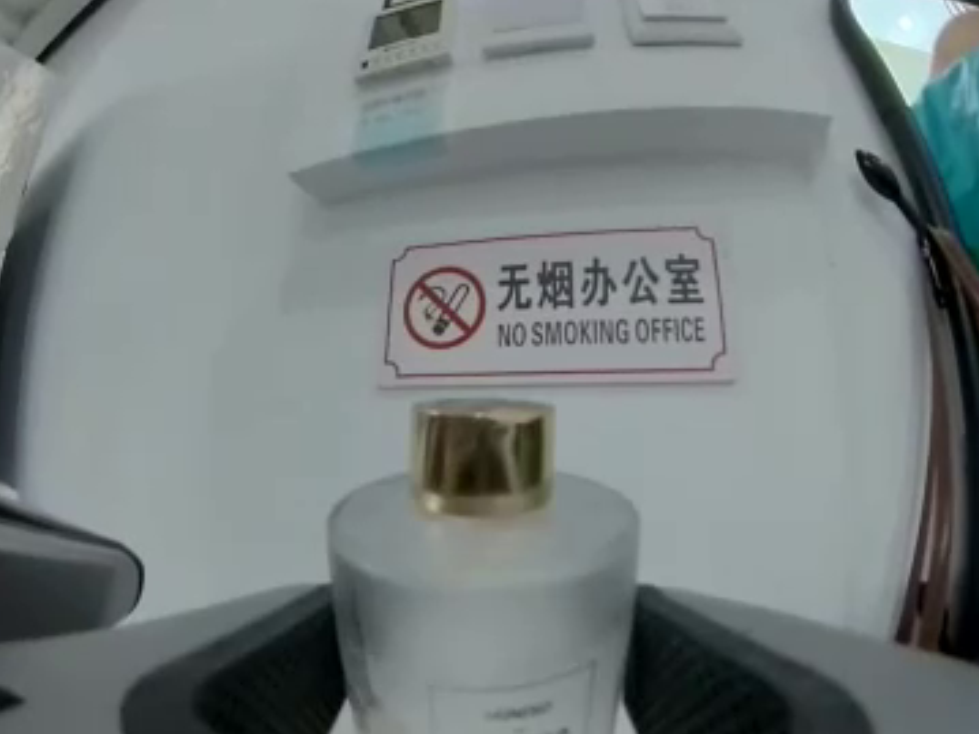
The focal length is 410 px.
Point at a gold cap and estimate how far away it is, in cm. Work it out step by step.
Location: (484, 459)
Edges: (413, 458), (552, 458)
Size in the image = 552 − 413 = 139 px
Physical size ≈ 2.6 cm
Distance = focal length × physical size / size in the image = 410 × 2.6 / 139 = 7.7 cm
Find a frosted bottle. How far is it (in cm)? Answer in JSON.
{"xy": [484, 618], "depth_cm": 5.5}
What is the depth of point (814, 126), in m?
0.214
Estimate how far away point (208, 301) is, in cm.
37.1
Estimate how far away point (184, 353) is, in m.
0.371
